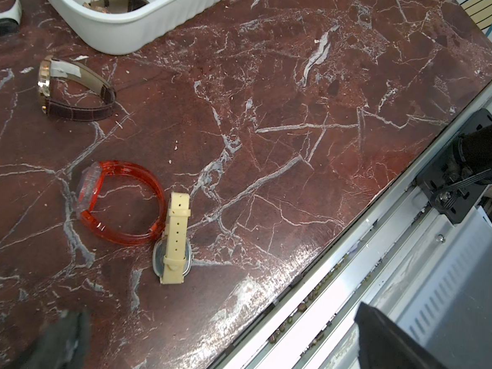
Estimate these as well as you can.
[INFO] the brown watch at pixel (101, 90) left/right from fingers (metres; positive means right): -0.12
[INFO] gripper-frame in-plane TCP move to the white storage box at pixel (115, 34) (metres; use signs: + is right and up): -0.10, +0.07
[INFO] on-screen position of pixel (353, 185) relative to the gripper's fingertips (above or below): above
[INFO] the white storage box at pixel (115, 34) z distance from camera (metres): 0.26
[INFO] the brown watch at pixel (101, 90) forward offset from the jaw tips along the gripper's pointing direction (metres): 0.21
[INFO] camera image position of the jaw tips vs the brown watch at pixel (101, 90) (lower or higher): lower
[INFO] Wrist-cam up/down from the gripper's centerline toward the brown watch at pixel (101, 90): up
